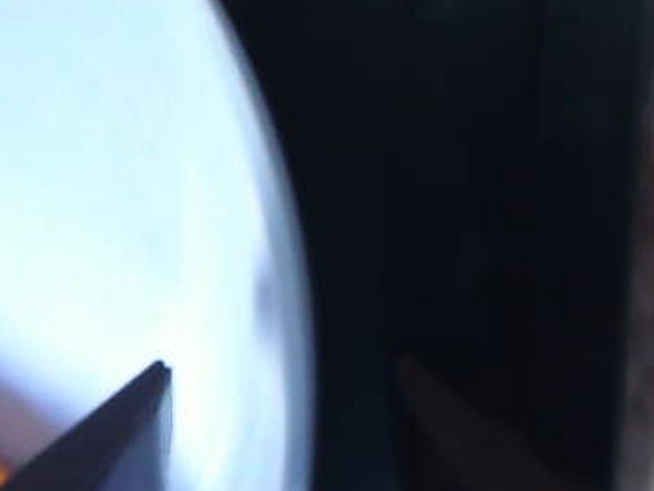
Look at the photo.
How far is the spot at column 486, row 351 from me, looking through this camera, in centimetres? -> 12.1 centimetres, roughly.
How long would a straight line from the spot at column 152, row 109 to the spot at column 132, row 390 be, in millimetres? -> My estimate is 51 millimetres.
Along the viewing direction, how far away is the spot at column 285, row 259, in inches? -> It's roughly 5.1 inches from the lens.
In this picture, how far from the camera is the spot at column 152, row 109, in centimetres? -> Somewhere near 13.9 centimetres.
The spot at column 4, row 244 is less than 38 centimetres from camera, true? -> yes
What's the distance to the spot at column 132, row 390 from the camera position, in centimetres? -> Estimated at 10.9 centimetres.
